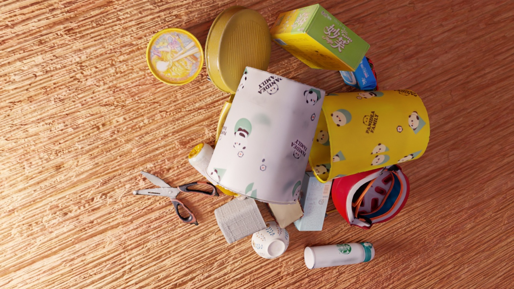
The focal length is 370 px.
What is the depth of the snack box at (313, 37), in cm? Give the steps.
Opposite edges: (279, 13), (356, 69)
Actual span parallel to the image plane ≈ 22.0 cm
Span in pixels = √((356 − 279)² + (69 − 13)²) = 95 px
Depth = focal length × actual span ÷ span in pixels = 370 × 22.0 ÷ 95 = 85.7 cm
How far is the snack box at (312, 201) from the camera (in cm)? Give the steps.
Opposite edges: (312, 172), (299, 231)
Actual span parallel to the image plane ≈ 17.7 cm
Span in pixels = √((312 − 299)² + (231 − 172)²) = 60 px
Depth = focal length × actual span ÷ span in pixels = 370 × 17.7 ÷ 60 = 109.2 cm
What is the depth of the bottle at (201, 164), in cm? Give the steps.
Opposite edges: (193, 147), (244, 198)
Actual span parallel to the image plane ≈ 18.9 cm
Span in pixels = √((244 − 193)² + (198 − 147)²) = 72 px
Depth = focal length × actual span ÷ span in pixels = 370 × 18.9 ÷ 72 = 97.1 cm
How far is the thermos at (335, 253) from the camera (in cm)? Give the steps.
Opposite edges: (304, 258), (375, 251)
Actual span parallel to the image plane ≈ 22.4 cm
Span in pixels = √((375 − 304)² + (258 − 251)²) = 71 px
Depth = focal length × actual span ÷ span in pixels = 370 × 22.4 ÷ 71 = 116.7 cm
